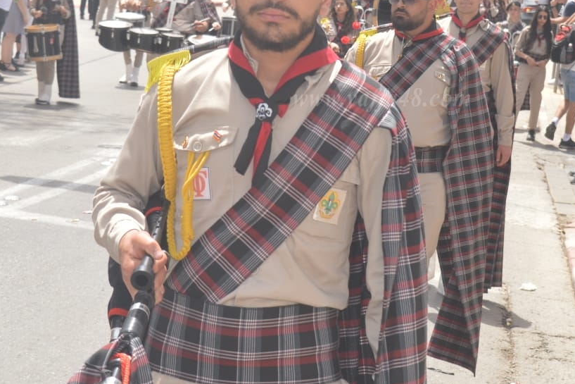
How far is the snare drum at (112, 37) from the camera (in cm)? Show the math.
Opposite edges: (97, 26), (131, 26)
True span ≈ 25.4 cm
Span in the image = 131 − 97 = 34 px
Focal length ≈ 1230 px
Distance = focal length × true span / span in the image = 1230 × 25.4 / 34 = 918.9 cm
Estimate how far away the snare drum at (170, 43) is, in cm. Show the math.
Opposite edges: (155, 40), (184, 40)
True span ≈ 23.1 cm
Span in the image = 184 − 155 = 29 px
Distance = focal length × true span / span in the image = 1230 × 23.1 / 29 = 979.8 cm
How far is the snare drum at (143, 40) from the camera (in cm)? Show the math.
Opposite edges: (127, 37), (158, 37)
True span ≈ 23.9 cm
Span in the image = 158 − 127 = 31 px
Distance = focal length × true span / span in the image = 1230 × 23.9 / 31 = 948.3 cm
